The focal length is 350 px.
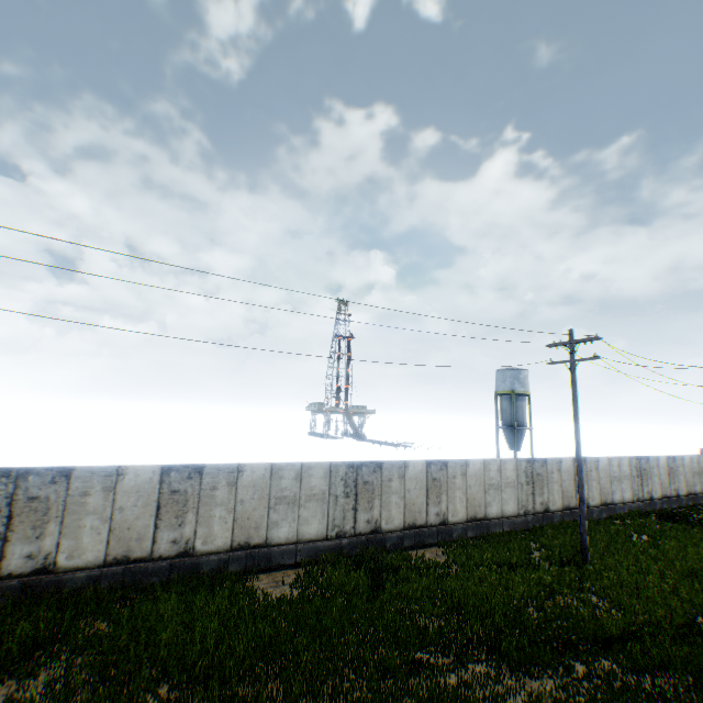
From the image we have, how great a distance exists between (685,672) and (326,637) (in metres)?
8.67

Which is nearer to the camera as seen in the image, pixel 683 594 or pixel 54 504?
pixel 54 504

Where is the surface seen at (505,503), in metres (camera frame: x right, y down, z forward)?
(8.06, 7.95, 18.36)

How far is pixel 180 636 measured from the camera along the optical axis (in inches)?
335

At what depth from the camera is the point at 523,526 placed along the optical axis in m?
18.6

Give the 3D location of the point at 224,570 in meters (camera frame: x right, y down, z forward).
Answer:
(-4.37, 7.55, 12.11)

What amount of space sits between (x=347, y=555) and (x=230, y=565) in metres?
4.39

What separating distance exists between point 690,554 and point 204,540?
2060 centimetres

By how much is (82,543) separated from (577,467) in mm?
18055

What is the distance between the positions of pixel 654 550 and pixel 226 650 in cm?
1824

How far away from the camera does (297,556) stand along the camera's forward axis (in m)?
13.3

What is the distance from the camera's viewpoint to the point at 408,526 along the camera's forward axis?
1559cm

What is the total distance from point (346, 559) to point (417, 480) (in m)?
4.63

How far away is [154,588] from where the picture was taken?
34.3 ft

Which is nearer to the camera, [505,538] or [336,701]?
[336,701]

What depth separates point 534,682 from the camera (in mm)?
7922

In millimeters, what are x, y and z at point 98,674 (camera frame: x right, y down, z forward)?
(-5267, 6730, 7312)

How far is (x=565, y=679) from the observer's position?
7973mm

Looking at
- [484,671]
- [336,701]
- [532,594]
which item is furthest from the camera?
[532,594]

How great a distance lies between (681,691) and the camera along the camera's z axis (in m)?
7.82

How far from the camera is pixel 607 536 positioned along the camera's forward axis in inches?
701

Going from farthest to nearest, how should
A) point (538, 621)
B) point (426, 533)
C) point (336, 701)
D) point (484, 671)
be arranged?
1. point (426, 533)
2. point (538, 621)
3. point (484, 671)
4. point (336, 701)
